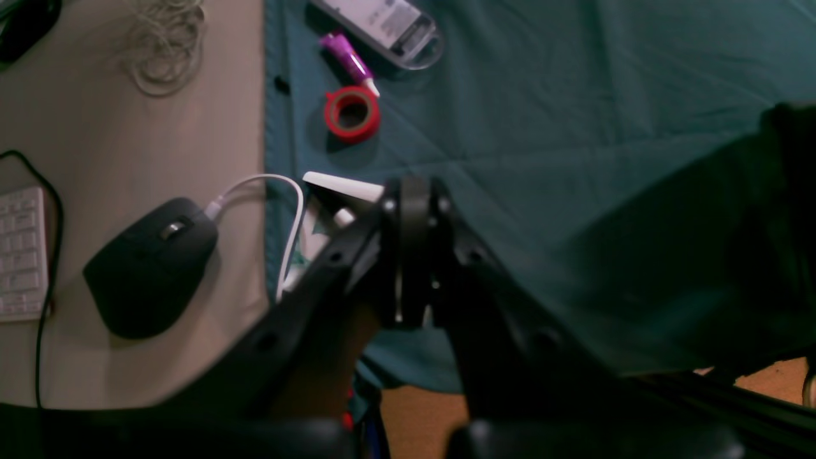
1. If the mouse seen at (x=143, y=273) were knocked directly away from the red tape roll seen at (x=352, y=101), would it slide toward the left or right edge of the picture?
left
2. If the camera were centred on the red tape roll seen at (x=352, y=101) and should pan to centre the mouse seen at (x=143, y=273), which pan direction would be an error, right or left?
right
